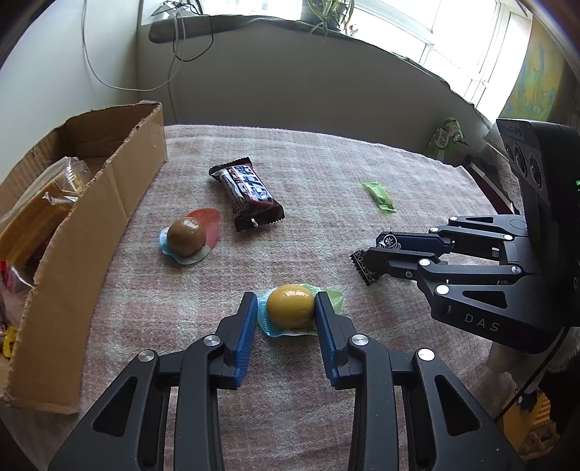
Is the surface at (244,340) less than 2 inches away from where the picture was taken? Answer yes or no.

no

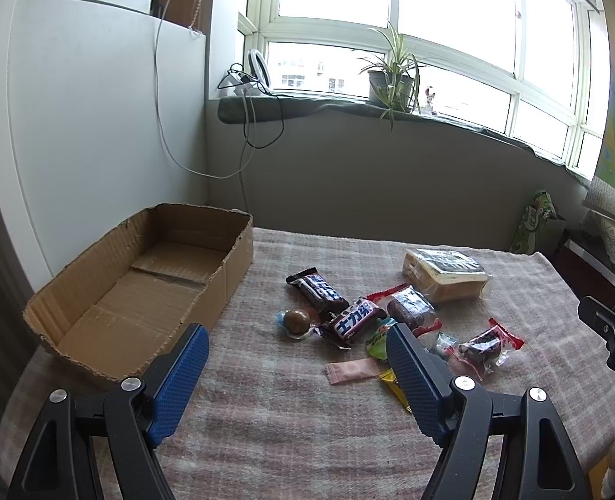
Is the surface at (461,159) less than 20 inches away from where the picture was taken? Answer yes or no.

no

